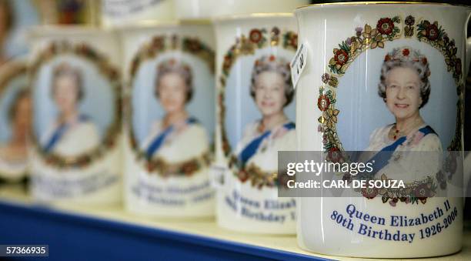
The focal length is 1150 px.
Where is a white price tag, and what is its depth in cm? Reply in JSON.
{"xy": [298, 64], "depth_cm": 48.6}
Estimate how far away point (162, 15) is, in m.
0.581
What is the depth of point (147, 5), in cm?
58.1
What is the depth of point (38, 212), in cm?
63.4
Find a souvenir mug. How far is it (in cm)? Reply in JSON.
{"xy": [254, 121], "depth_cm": 52.5}
